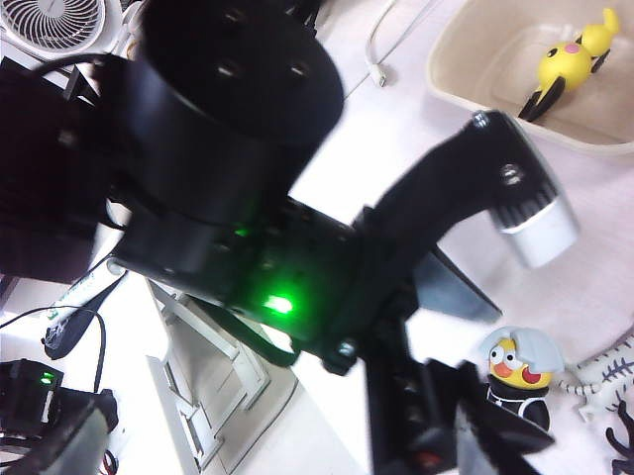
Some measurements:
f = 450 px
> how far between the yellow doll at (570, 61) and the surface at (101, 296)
Approx. 157.2 cm
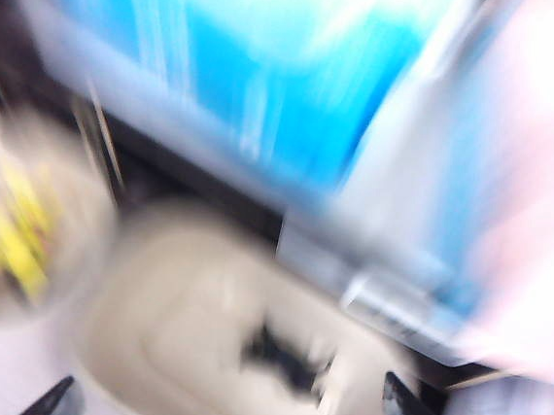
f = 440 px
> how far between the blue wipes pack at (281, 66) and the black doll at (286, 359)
Approx. 18.4 cm
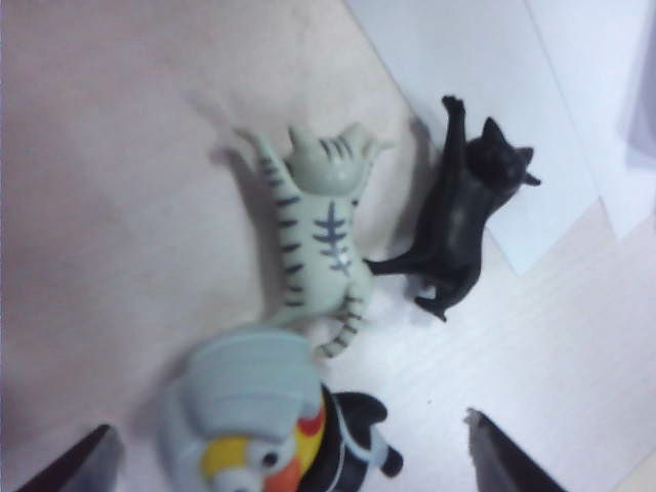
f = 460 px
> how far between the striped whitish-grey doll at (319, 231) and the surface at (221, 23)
Approx. 5.4 cm
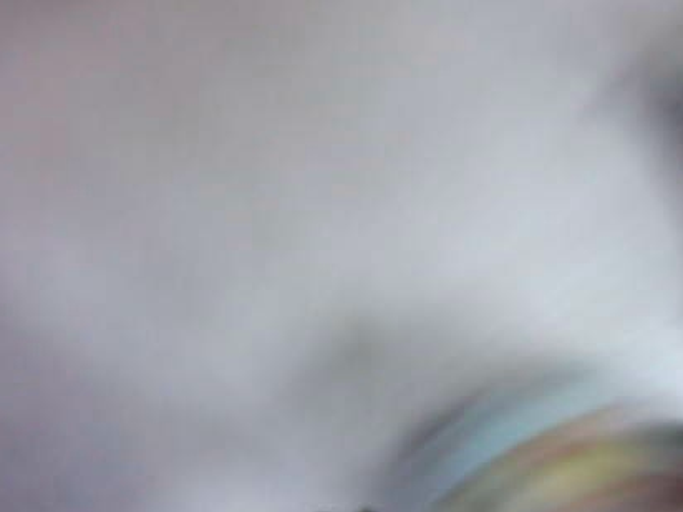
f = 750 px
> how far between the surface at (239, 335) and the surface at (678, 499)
Approx. 7.6 cm
